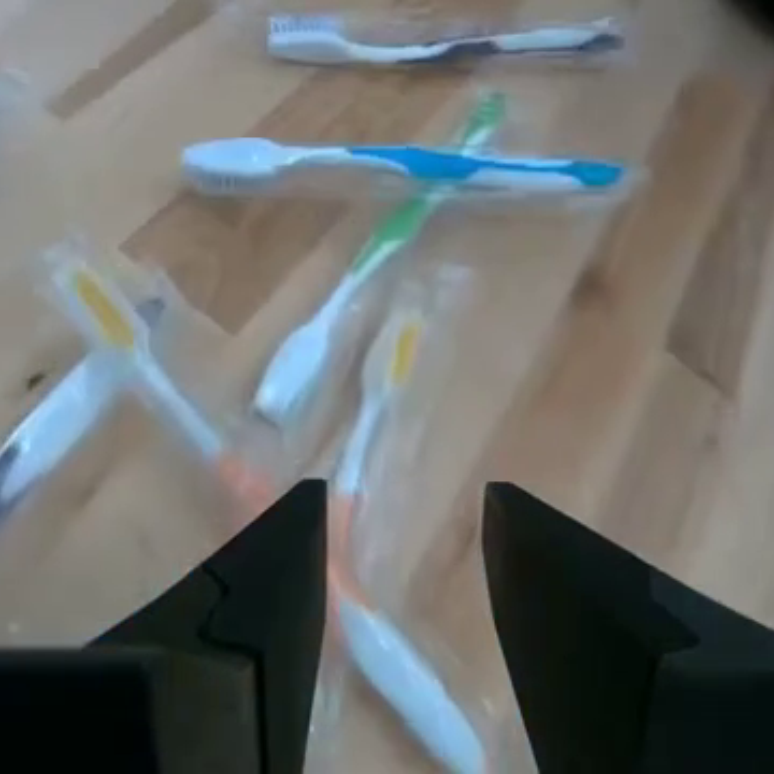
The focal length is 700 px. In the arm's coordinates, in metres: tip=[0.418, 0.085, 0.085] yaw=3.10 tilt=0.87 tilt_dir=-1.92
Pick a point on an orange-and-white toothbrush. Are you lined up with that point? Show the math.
Orange-and-white toothbrush: pixel (373, 431)
Going straight down, the gripper lands at: (262, 600)
Gap right in the picture ~ 0.034 m
Gap up in the picture ~ 0.054 m
Picture right, in the arm's axes = (cos(yaw), sin(yaw)) = (cos(3.10), sin(3.10)) = (-0.999, 0.042)
Picture up, in the arm's axes = (-sin(yaw), cos(yaw)) = (-0.042, -0.999)
Move = gap right * picture right + gap up * picture up = 0.034 * (-0.999, 0.042) + 0.054 * (-0.042, -0.999) = (-0.036, -0.053) m
Goal = tip + move = (0.418, 0.085) + (-0.036, -0.053) = (0.382, 0.032) m
Distance to move = sqrt((-0.036)**2 + (-0.053)**2) = 0.064 m
Lined up (within 0.02 m)? 0.064 >= 0.02, so no
